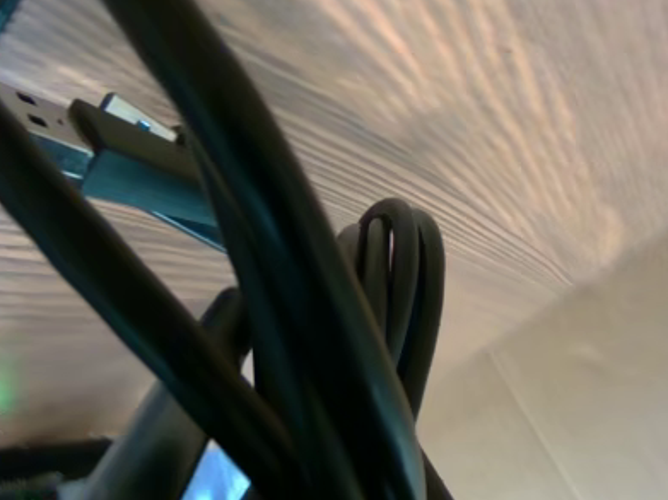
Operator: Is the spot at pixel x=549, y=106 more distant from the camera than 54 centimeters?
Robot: no
